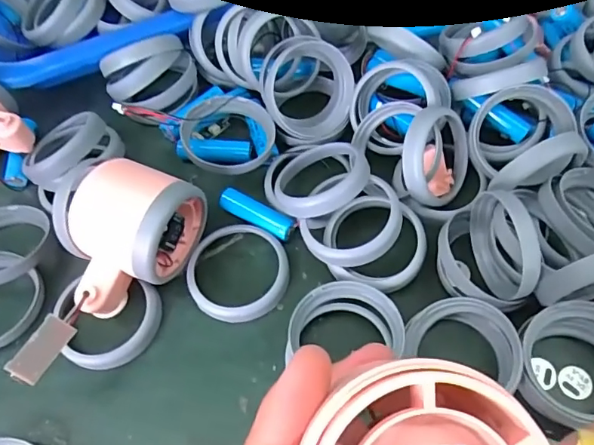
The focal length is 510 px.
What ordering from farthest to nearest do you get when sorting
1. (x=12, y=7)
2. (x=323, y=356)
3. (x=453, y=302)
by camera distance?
1. (x=12, y=7)
2. (x=453, y=302)
3. (x=323, y=356)

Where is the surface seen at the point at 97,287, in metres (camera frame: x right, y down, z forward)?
(-0.104, 0.034, 0.271)

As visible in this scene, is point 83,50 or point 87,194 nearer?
point 87,194

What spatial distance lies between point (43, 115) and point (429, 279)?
30.0 cm

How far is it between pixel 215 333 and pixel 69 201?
105 mm

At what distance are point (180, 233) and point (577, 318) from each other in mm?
219

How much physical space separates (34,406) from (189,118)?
18.4 cm

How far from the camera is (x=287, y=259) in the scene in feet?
0.978

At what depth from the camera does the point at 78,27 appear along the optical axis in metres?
0.375

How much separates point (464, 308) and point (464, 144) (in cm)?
10.9

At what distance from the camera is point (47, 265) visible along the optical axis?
1.042 ft

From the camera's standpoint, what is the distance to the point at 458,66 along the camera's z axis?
0.338 metres

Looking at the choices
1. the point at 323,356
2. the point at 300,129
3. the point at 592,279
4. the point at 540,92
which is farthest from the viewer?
the point at 300,129

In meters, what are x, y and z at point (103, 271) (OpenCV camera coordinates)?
(-0.102, 0.026, 0.274)

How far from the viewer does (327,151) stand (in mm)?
317

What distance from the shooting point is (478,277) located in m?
0.289

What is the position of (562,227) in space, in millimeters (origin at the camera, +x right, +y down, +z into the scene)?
(139, 3, 259)

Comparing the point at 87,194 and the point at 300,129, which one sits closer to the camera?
the point at 87,194

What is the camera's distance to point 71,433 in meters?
0.268

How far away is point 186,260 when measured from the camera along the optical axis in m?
0.302

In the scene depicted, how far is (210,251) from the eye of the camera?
314 mm

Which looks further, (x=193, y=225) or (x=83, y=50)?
(x=83, y=50)

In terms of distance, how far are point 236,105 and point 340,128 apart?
6.9 cm
